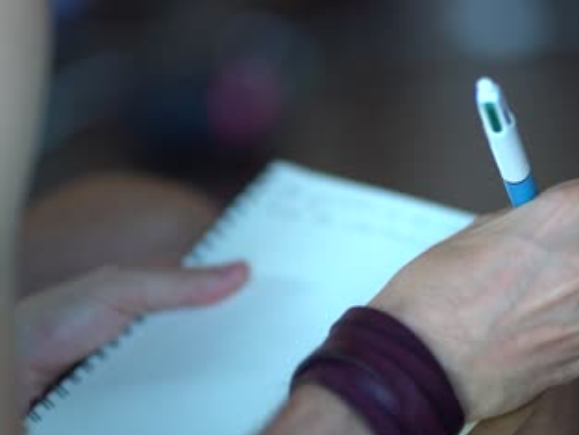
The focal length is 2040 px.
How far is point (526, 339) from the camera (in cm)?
93.4
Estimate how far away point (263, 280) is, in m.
1.106
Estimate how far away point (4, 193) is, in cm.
80.3
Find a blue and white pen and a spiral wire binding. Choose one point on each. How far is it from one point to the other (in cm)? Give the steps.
Blue and white pen: at (505, 141), depth: about 91.2 cm
Spiral wire binding: at (137, 323), depth: about 108.9 cm
Gap in the image plane: about 21.0 cm
Depth gap = 108.9 - 91.2 = 17.7 cm
Distance = sqrt(gap in the image plane^2 + depth gap^2) = sqrt(21.0^2 + 17.7^2) = 27.5 cm
